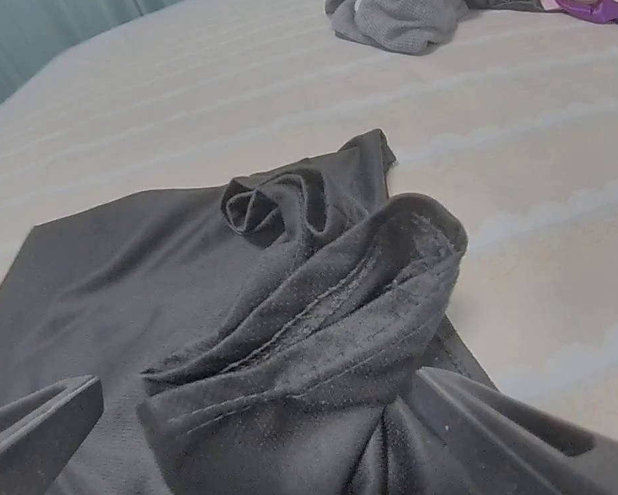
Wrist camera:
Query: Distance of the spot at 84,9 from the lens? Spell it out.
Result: one hundred seventeen centimetres
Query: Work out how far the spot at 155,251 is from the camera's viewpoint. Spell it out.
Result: twenty centimetres
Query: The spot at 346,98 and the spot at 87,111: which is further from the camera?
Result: the spot at 87,111
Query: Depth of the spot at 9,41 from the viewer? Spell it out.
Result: one hundred twenty centimetres
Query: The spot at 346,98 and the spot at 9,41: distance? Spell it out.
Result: two hundred six centimetres
